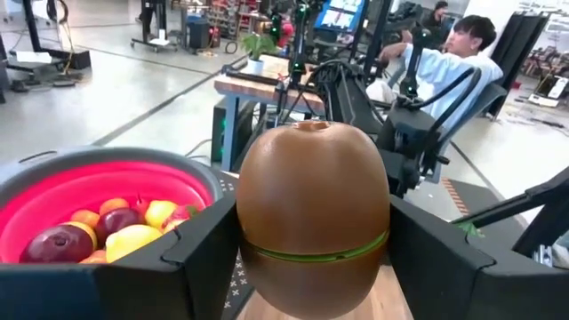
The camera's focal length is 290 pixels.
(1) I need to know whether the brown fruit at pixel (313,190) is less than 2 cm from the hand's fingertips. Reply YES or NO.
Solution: NO
